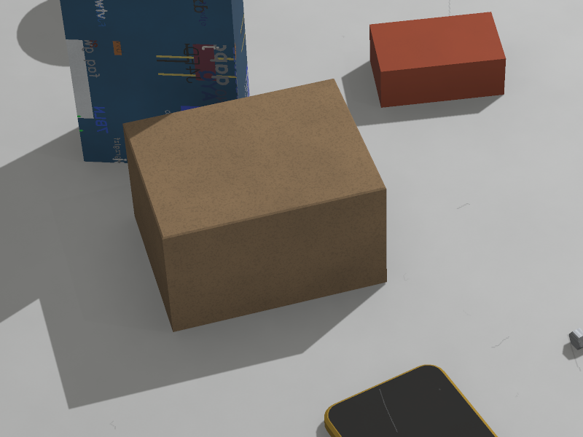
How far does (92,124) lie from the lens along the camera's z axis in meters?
1.089

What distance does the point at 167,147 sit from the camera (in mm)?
1013

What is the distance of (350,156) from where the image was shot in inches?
39.46

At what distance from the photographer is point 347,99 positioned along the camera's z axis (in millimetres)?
1141

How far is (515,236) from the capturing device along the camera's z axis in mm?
1055

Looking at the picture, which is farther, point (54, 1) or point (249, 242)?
point (54, 1)

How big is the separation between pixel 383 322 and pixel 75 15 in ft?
0.758

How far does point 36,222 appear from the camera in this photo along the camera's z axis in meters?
1.076

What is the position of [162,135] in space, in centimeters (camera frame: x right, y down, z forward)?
(-6.8, -4.3, 101.9)

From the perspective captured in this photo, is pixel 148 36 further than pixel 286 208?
Yes

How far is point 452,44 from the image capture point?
3.712 feet

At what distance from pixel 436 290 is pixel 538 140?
5.22 inches

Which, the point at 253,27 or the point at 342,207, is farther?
the point at 253,27

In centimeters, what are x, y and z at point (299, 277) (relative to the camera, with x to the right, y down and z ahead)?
(0.4, 3.1, 101.2)

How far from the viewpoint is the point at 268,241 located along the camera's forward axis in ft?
3.238

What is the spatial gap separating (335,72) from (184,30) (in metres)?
0.151

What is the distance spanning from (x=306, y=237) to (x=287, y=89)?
94mm
